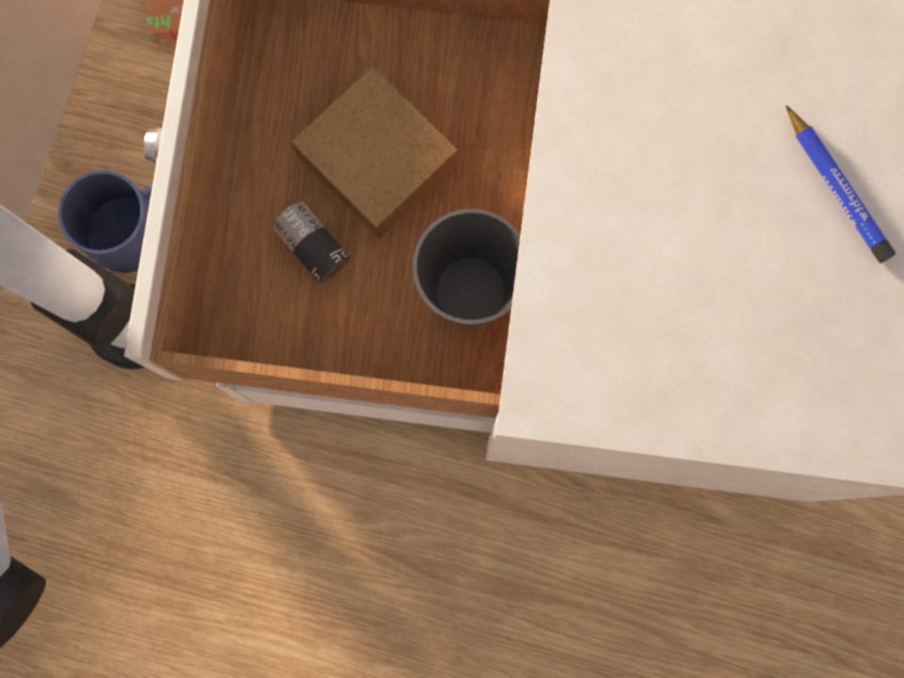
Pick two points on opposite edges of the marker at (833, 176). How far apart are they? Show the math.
Actual size ~ 13.0 cm
Edge pixels: (786, 105), (887, 258)
Size in pixels = sqrt((887 - 786)**2 + (258 - 105)**2) = 183 px
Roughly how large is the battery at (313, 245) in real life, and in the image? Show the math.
Actual size ~ 6.5 cm
Edge pixels: (284, 211), (336, 272)
Size in pixels = sqrt((336 - 284)**2 + (272 - 211)**2) = 80 px
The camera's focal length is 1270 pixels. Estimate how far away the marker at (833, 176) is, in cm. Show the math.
Depth = focal length * actual size / size in pixels = 1270 * 13.0 / 183 = 90.2 cm
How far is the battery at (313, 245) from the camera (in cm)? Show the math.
Depth = focal length * actual size / size in pixels = 1270 * 6.5 / 80 = 103.2 cm
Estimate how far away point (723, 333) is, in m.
0.895
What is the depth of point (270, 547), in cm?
119.7
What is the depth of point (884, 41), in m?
0.926
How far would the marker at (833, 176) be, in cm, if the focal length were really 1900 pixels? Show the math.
Depth = focal length * actual size / size in pixels = 1900 * 13.0 / 183 = 135.0 cm
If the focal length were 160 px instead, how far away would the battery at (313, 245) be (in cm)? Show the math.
Depth = focal length * actual size / size in pixels = 160 * 6.5 / 80 = 13.0 cm
